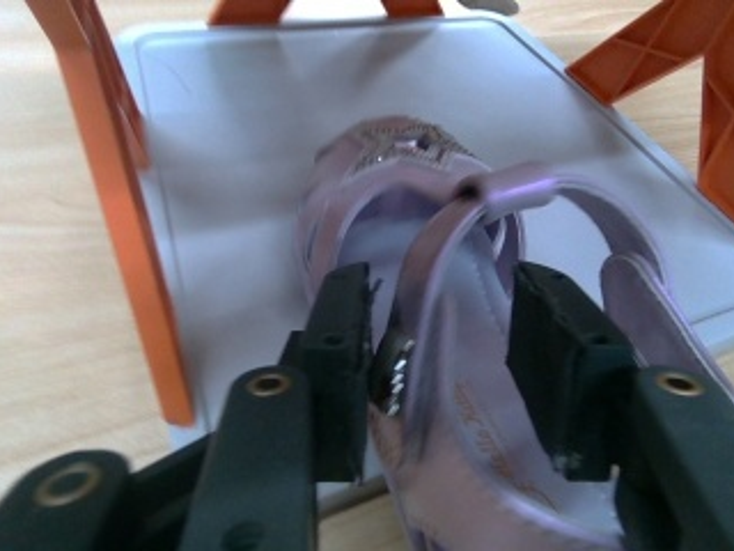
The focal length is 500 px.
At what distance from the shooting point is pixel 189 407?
13.2 cm

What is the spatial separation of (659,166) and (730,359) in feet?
0.338

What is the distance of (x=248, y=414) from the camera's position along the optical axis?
6.3cm

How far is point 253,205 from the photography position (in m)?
0.193

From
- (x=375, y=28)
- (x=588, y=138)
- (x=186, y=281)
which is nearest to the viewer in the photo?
(x=186, y=281)

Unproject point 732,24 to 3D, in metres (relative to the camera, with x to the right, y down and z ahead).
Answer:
(0.148, -0.102, 0.193)

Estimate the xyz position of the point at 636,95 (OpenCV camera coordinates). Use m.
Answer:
(0.167, -0.112, 0.300)

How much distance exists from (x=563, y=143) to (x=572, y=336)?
0.194 metres

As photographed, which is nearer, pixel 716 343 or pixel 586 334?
pixel 586 334

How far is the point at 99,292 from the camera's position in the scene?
6.75 inches

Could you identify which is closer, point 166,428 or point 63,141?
point 166,428

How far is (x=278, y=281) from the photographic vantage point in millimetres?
170

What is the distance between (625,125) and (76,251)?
0.849 feet

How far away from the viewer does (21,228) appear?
186mm

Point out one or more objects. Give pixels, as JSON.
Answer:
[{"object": "lilac sandal", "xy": [466, 389]}]

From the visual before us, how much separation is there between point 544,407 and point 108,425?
121mm

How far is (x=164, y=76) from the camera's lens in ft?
0.796

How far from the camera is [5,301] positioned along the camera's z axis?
166mm
